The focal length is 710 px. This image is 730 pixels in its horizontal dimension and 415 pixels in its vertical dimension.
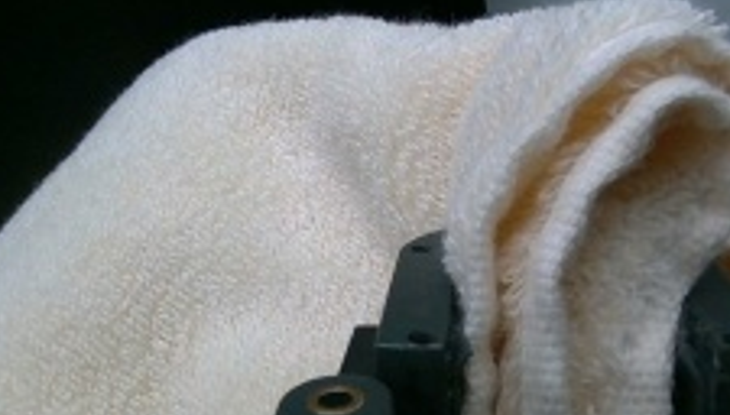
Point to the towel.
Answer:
(287, 277)

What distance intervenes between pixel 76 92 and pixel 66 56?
4.7 centimetres

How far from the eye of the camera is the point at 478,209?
0.080 metres

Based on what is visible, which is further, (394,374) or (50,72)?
(50,72)

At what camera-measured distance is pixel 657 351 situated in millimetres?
75

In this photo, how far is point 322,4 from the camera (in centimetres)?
129.0

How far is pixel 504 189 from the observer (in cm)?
7.9

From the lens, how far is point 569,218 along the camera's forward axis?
7.4 centimetres

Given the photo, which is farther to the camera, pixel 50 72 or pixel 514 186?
pixel 50 72

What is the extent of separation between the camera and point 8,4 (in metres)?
0.950

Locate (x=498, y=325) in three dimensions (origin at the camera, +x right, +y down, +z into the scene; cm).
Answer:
(1.5, 1.3, 7.8)

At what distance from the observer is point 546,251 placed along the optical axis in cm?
7.4

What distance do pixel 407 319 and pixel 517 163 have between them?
0.85 inches

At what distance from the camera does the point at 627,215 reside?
0.260 ft

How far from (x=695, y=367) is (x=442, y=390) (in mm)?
28

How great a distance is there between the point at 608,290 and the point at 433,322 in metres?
0.020

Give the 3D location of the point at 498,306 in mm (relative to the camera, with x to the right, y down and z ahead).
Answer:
(15, 11, 78)
